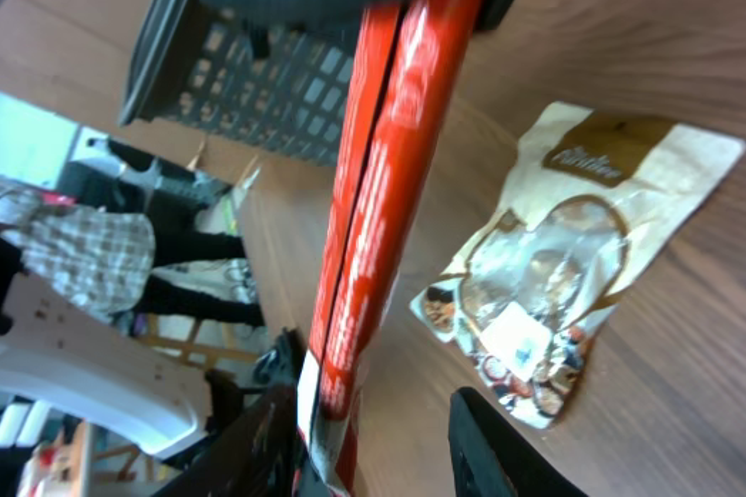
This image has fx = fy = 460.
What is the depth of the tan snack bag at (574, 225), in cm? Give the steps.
Real size ≈ 21.7 cm
Edge pixels: (476, 364), (651, 118)
Apparent size = √((651 - 476)² + (364 - 118)²) = 302 px
Depth = focal length × real size / apparent size = 460 × 21.7 / 302 = 33.1 cm
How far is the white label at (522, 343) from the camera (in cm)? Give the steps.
Real size ≈ 4.4 cm
Edge pixels: (495, 319), (541, 360)
Apparent size = √((541 - 495)² + (360 - 319)²) = 62 px
Depth = focal length × real size / apparent size = 460 × 4.4 / 62 = 32.6 cm
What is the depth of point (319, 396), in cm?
11.2
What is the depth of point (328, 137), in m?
0.550
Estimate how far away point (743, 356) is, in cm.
24.9
